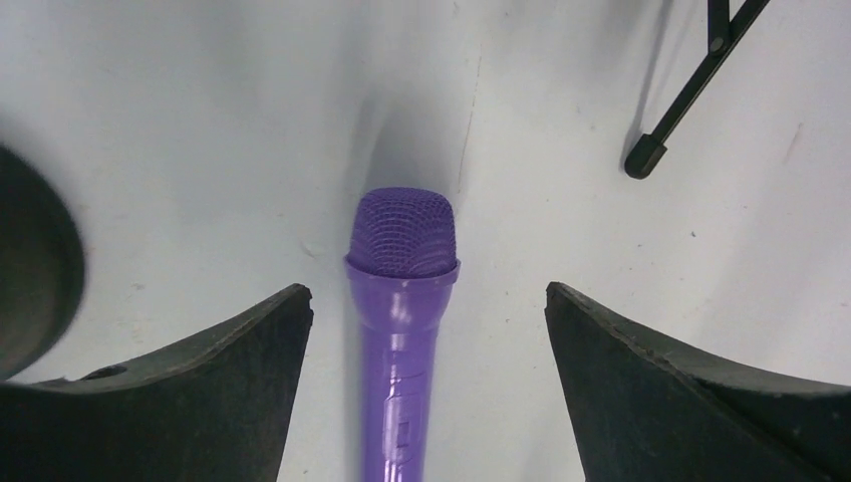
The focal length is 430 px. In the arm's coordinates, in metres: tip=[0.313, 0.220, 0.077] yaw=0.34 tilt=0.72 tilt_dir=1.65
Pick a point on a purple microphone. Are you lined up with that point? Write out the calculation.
Purple microphone: at (402, 263)
Going straight down, the gripper lands at: (417, 278)
Gap right in the picture ≈ -0.005 m
Gap up in the picture ≈ 0.006 m
Picture right, in the arm's axes = (cos(yaw), sin(yaw)) = (cos(0.34), sin(0.34)) = (0.943, 0.333)
Picture up, in the arm's axes = (-sin(yaw), cos(yaw)) = (-0.333, 0.943)
Move = gap right * picture right + gap up * picture up = -0.005 * (0.943, 0.333) + 0.006 * (-0.333, 0.943) = (-0.007, 0.004) m
Target = tip + move = (0.313, 0.220) + (-0.007, 0.004) = (0.306, 0.224) m
Length of the move = sqrt((-0.007)^2 + 0.004^2) = 0.008 m
Lined up (within 0.02 m)? 0.008 < 0.02, so yes
